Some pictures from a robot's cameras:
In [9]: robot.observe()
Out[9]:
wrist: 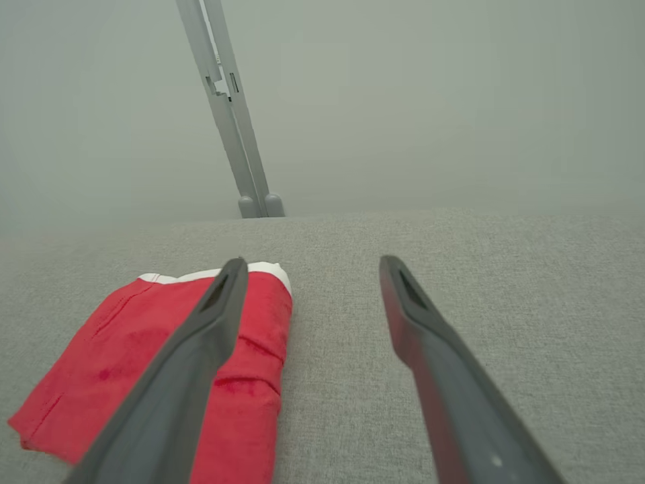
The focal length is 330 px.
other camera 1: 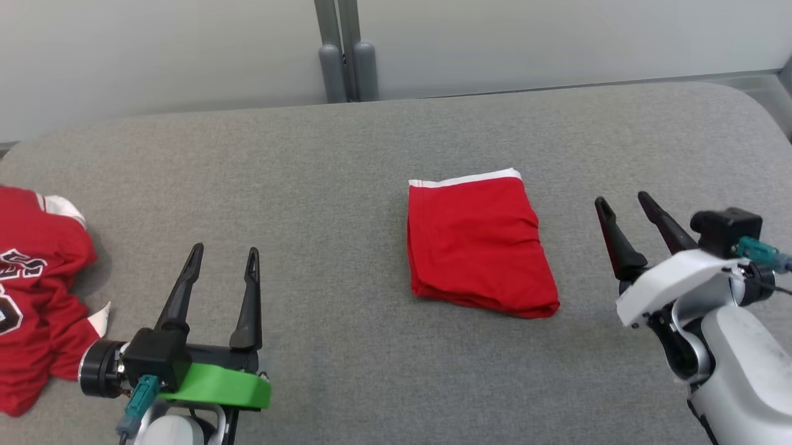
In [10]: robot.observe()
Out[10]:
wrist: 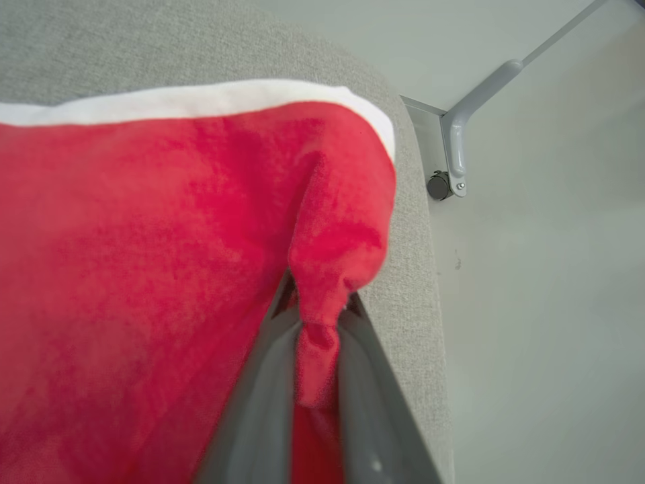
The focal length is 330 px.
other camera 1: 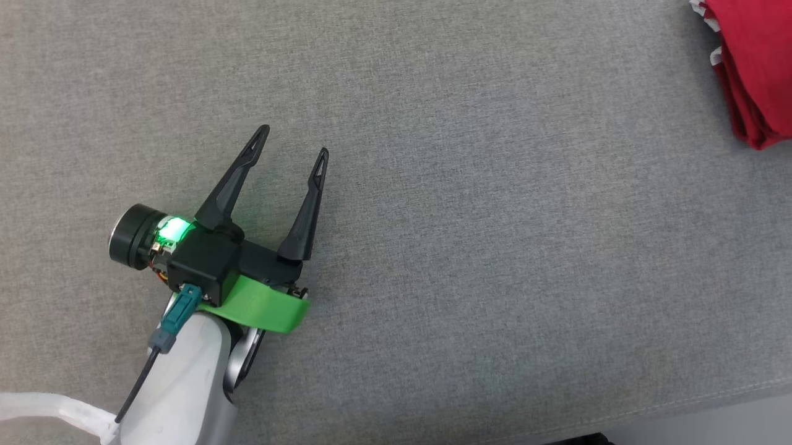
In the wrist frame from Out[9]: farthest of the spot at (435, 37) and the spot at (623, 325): The spot at (435, 37).
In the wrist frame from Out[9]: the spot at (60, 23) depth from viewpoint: 59 cm.
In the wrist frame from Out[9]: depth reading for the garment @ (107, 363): 22 cm.
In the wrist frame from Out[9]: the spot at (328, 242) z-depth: 37 cm.
